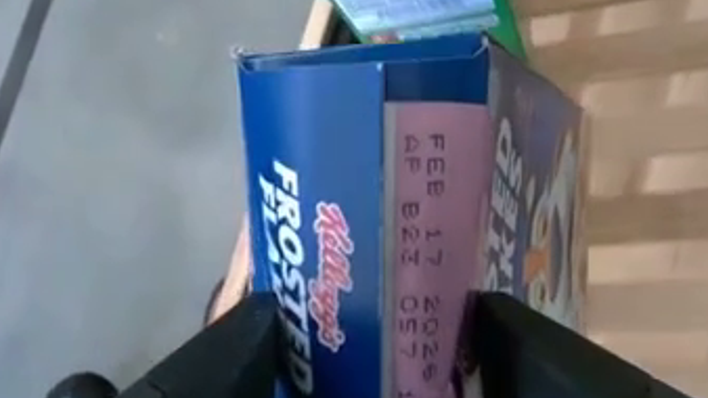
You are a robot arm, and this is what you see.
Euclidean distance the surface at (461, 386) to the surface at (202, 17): 1.59 m
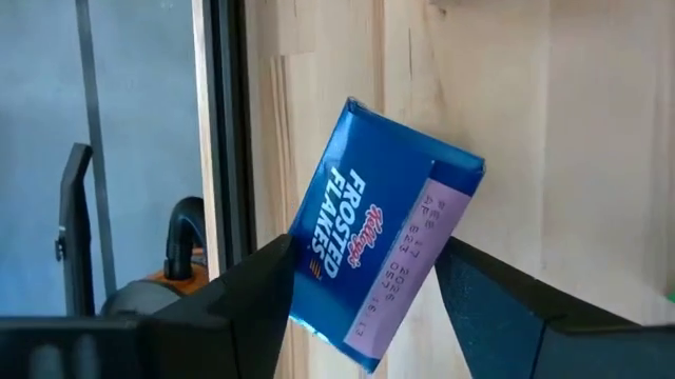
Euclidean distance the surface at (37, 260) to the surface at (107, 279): 0.52 m
